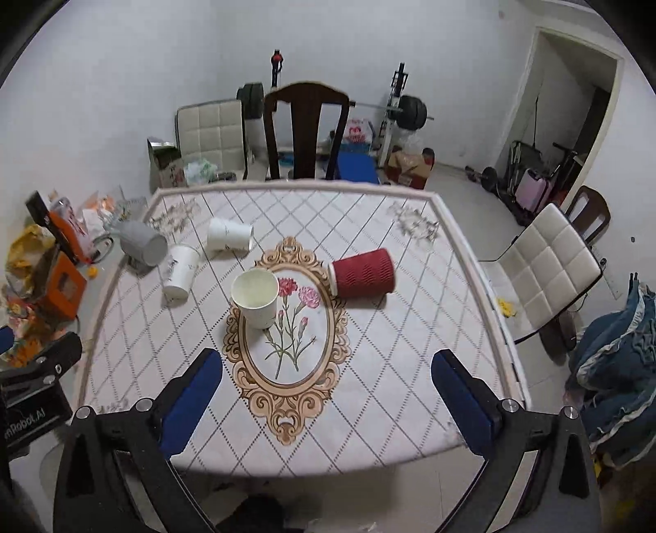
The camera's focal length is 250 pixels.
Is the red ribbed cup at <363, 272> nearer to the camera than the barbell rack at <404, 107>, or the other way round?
red ribbed cup
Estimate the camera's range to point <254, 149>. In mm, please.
2113
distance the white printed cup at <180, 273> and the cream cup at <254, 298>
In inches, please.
6.5
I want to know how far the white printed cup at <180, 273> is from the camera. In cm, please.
41.3
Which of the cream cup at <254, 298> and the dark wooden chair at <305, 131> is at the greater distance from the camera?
dark wooden chair
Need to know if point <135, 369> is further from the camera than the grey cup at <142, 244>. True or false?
false
